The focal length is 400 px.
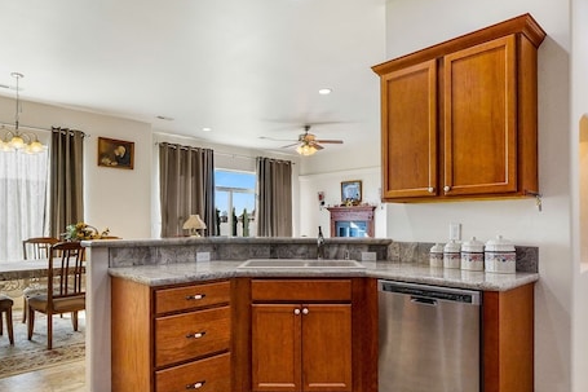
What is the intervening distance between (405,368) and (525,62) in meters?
1.79

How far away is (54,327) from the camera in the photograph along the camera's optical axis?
434 cm

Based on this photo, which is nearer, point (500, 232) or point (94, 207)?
point (500, 232)

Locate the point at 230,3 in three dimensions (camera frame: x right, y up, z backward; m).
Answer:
(-0.47, 1.43, -3.11)

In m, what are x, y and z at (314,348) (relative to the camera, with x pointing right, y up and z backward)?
(0.13, -0.93, -2.37)

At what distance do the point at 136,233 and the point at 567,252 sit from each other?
19.4 feet

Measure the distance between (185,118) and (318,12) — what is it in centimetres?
371

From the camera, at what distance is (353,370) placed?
2.37 metres

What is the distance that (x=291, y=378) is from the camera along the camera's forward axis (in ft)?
7.81

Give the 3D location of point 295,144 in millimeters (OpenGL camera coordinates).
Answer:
(27, 982, -7826)

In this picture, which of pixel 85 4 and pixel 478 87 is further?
pixel 85 4

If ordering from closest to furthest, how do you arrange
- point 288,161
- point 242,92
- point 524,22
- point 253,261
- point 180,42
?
point 524,22 < point 253,261 < point 180,42 < point 242,92 < point 288,161

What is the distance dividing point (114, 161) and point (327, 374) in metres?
5.12

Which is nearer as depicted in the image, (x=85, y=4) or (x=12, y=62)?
(x=85, y=4)

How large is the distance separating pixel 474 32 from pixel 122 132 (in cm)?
552

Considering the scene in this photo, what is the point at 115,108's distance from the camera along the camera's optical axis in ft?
19.2

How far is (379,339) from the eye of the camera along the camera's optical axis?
228 centimetres

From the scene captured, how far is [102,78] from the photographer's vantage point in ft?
15.3

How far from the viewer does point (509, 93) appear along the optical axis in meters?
2.19

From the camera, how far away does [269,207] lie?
879cm

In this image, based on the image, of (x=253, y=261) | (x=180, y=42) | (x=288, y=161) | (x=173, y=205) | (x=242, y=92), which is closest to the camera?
(x=253, y=261)

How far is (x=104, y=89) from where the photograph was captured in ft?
16.6

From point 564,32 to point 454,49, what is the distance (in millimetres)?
577
